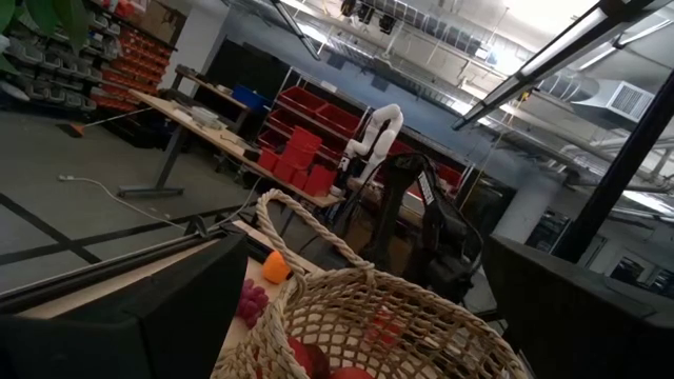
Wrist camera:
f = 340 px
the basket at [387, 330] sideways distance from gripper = Right: 5.3 cm
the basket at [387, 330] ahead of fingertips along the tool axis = 27.3 cm
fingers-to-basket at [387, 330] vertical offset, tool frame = Down: 27.5 cm
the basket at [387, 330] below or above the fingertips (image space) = Below
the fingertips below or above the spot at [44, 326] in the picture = Above
